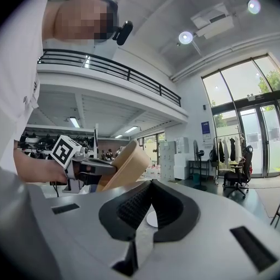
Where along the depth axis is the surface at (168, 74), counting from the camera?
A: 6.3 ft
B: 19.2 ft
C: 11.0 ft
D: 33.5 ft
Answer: C: 11.0 ft
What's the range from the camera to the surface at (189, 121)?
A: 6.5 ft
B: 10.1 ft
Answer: B: 10.1 ft
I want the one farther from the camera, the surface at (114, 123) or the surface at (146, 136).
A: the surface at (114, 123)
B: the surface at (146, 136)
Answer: B: the surface at (146, 136)
